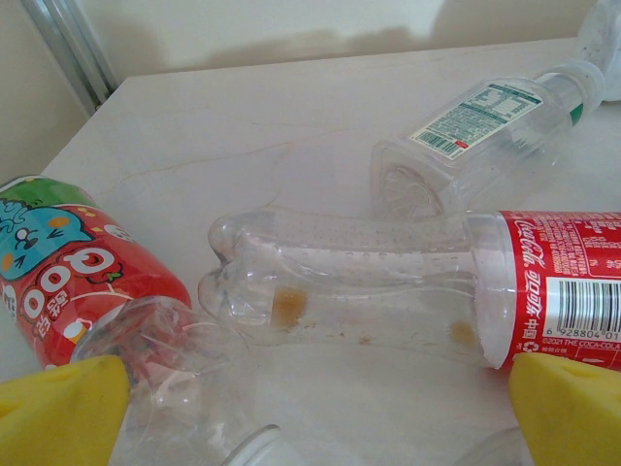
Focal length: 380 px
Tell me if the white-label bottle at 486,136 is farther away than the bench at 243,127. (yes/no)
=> no
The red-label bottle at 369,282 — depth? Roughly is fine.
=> 0.15 metres
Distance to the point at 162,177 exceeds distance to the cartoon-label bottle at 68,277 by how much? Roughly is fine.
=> 0.14 metres
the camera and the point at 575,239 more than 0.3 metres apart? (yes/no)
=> no
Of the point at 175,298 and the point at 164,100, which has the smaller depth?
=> the point at 175,298
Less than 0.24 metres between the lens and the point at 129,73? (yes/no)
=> no
